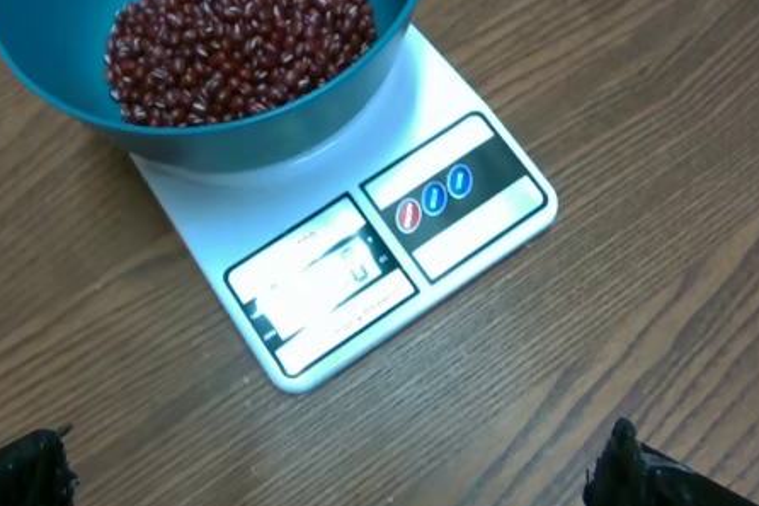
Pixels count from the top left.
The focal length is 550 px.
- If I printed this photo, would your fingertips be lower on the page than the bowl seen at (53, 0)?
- Yes
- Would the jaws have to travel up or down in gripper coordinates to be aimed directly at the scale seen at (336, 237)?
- Down
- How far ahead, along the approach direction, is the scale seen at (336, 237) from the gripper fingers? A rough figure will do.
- 158 millimetres
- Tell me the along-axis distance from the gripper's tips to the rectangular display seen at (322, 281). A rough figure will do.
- 145 millimetres
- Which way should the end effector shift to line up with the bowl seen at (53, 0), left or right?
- Left
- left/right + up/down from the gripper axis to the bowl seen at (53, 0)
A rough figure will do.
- 121 millimetres left, 71 millimetres up
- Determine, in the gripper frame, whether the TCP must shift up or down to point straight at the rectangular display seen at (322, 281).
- Down
